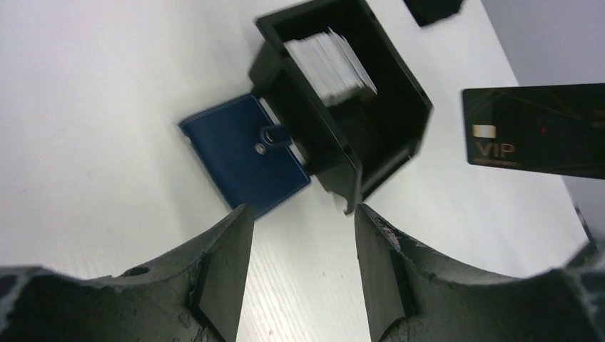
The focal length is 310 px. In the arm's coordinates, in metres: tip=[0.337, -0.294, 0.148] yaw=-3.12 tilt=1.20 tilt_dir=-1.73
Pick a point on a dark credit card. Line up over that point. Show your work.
Dark credit card: pixel (534, 126)
Spot straight below the gripper: (240, 233)
Offset right in the image ~ 0.110 m
Offset up in the image ~ 0.043 m
Image right, in the arm's axes = (cos(yaw), sin(yaw)) = (cos(-3.12), sin(-3.12)) = (-1.000, -0.022)
Image up, in the arm's axes = (-sin(yaw), cos(yaw)) = (0.022, -1.000)
Move = offset right * image right + offset up * image up = 0.110 * (-1.000, -0.022) + 0.043 * (0.022, -1.000) = (-0.109, -0.045) m
Target = tip + move = (0.337, -0.294) + (-0.109, -0.045) = (0.228, -0.339) m
Length of the move = sqrt((-0.109)**2 + (-0.045)**2) = 0.118 m
Already lined up (within 0.02 m)? 0.118 >= 0.02, so no
